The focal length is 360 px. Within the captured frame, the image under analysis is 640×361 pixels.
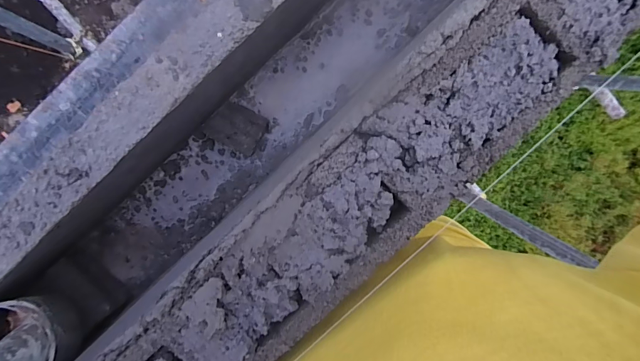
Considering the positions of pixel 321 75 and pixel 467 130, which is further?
pixel 321 75

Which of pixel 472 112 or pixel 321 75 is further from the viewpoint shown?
pixel 321 75

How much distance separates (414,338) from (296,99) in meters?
0.80

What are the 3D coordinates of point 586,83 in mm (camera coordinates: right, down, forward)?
(1014, -371, 1396)

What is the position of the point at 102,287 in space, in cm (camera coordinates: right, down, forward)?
(-61.3, 30.0, 100.6)

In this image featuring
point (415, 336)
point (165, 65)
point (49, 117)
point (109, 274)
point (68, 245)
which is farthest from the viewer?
point (49, 117)

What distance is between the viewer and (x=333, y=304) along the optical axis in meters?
0.30

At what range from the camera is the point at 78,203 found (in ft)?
2.22

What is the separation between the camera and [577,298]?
22.3 cm

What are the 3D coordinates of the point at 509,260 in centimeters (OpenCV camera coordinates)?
(14.9, 6.2, 28.9)

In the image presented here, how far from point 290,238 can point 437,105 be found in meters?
0.16

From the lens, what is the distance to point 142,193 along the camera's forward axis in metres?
0.97

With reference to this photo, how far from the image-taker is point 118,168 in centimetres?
68.6

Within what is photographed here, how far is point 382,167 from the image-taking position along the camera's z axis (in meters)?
0.29

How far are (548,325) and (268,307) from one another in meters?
0.20

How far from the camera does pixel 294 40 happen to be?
0.92m

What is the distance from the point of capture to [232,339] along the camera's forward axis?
0.31 meters

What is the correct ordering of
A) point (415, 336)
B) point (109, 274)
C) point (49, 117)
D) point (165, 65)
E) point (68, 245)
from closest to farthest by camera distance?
point (415, 336) < point (165, 65) < point (68, 245) < point (109, 274) < point (49, 117)

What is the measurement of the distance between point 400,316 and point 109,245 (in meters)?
0.98

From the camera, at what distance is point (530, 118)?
0.29 metres

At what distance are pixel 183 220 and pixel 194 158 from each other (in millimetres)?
177

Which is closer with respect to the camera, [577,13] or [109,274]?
[577,13]

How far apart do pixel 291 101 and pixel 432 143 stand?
28.52 inches
